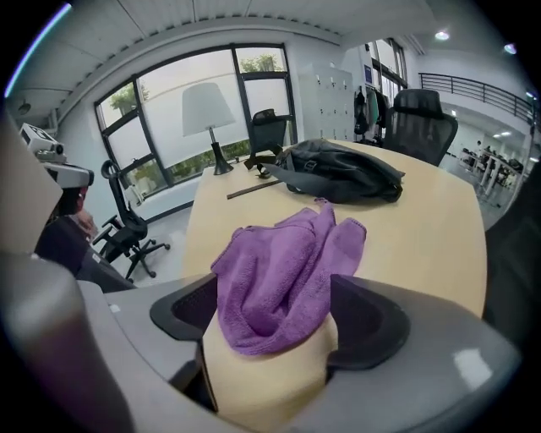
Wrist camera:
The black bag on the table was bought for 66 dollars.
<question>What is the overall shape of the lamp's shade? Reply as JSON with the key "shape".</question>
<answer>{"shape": "truncated cone"}</answer>
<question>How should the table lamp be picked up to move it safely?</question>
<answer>Hold it by its dark base or stem and keep it upright, rather than pulling on the shade.</answer>
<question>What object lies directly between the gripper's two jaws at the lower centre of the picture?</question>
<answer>A purple cloth</answer>
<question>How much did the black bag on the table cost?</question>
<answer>The black bag cost 66 dollars.</answer>
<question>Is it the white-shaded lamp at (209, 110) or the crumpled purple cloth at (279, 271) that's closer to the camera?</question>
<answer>The crumpled purple cloth.</answer>
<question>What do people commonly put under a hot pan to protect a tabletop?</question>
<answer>A trivet</answer>
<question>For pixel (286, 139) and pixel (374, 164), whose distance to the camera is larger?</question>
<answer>Pixel (286, 139).</answer>
